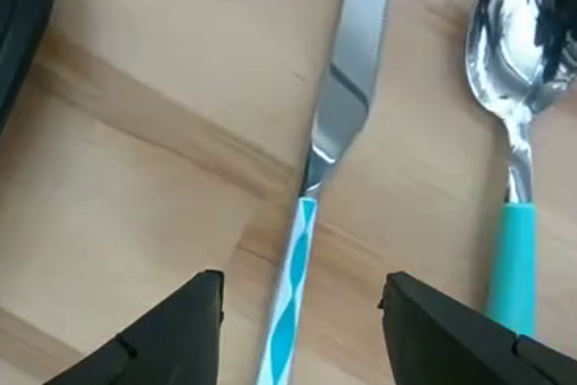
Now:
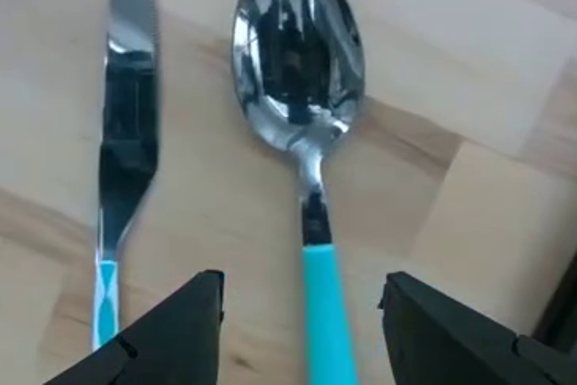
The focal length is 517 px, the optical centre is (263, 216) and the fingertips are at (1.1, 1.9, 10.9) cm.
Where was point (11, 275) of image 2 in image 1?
[201, 203]
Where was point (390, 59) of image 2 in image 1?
out of view
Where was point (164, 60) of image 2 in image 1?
[390, 17]
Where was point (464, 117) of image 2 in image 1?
out of view
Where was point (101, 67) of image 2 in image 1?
[327, 15]
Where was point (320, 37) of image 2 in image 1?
[555, 9]
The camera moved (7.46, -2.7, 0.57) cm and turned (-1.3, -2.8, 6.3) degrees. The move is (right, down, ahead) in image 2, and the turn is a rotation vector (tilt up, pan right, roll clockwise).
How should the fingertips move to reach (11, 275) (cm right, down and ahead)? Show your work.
In image 1: (201, 203)
Lens distortion: small
With the camera's turn undone = (201, 203) rotated by (1.3, 2.8, -6.3) degrees = (225, 197)
Parallax in x = 225 − 11 = 214 px
Pixels from centre = 225 − 263 = -38 px
Depth = (focal length × move right − pixels from centre × move ahead) / parallax = (517 × 7.46 − (-38) × 0.57) / 214 = (3856.82 − (-21.66)) / 214 = 3878.48 / 214 = 18.1 cm
Right of the camera = (x − centre x) × depth / focal length = (11 − 263) × 18.1 / 517 = -8.8 cm
Down from the camera = (y − centre y) × depth / focal length = (275 − 216) × 18.1 / 517 = 2.1 cm
From the fingertips = (right, down, depth) − fingertips = (-8.8, 2.1, 18.1) − (1.1, 1.9, 10.9) = (-9.9, 0.2, 7.2) cm
Would closing now pinch that exact spot? no
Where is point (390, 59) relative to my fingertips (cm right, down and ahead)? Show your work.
In image 1: out of view, so can't triangulate
Estimated depth ≈ 15.8 cm
Right of the camera = (x − centre x) × depth / focal length = (390 − 263) × 15.8 / 517 = 3.9 cm
Down from the camera = (y − centre y) × depth / focal length = (59 − 216) × 15.8 / 517 = -4.8 cm
From the fingertips = (right, down, depth) − fingertips = (3.9, -4.8, 15.8) − (1.1, 1.9, 10.9) = (2.8, -6.7, 4.9) cm
Would closing now pinch that exact spot? no
